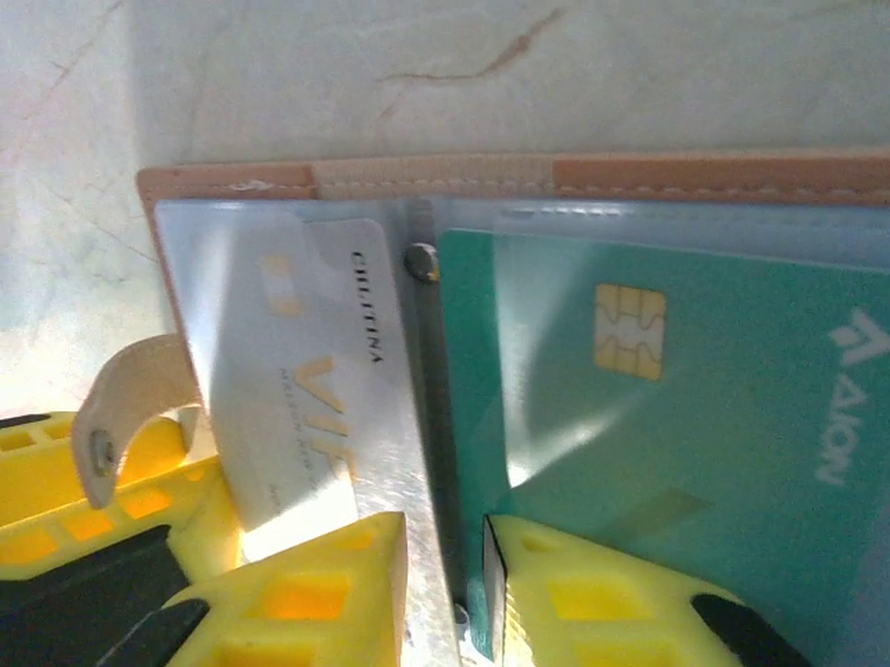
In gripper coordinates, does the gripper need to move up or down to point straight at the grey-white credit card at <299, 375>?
up
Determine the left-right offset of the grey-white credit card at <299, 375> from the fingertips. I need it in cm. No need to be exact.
left: 3
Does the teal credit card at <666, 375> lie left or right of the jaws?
right
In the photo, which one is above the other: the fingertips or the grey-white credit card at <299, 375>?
the grey-white credit card at <299, 375>
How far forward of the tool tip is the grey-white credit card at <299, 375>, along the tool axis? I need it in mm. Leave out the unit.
21
